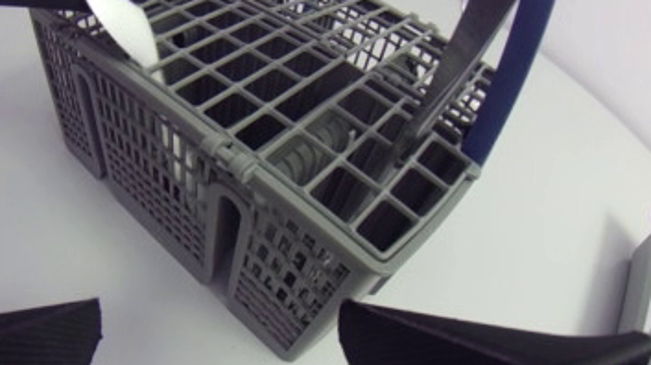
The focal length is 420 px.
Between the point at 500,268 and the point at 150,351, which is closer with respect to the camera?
the point at 150,351

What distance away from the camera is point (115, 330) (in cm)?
18.7

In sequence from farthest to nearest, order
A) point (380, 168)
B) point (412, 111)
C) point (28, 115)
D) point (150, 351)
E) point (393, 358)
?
point (28, 115) > point (150, 351) > point (412, 111) > point (380, 168) > point (393, 358)

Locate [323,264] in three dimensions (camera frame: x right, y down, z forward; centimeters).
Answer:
(0.0, 2.6, 13.4)

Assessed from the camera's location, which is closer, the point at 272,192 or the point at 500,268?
the point at 272,192

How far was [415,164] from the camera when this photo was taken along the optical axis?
0.136 metres

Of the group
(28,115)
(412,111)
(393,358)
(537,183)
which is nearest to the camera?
(393,358)

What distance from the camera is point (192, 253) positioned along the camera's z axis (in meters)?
0.201

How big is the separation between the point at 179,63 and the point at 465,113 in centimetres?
11.4

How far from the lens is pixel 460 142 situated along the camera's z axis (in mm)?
152

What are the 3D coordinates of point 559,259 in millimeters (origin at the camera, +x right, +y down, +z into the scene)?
(200, 59, 308)

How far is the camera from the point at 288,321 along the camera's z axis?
0.175 metres

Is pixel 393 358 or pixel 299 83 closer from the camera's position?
pixel 393 358

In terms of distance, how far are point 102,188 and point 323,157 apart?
6.77 inches

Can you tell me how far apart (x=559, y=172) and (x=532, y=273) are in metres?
0.146

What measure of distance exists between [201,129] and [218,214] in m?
0.043

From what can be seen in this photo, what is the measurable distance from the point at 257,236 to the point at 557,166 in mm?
361

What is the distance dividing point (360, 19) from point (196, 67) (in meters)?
0.090

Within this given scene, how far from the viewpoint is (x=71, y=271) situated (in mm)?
198

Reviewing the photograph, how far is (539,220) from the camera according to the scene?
328mm

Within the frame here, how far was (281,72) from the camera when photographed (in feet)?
0.507

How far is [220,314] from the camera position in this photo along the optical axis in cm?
21.0

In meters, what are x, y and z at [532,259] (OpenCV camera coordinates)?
(0.165, 0.056, 0.298)
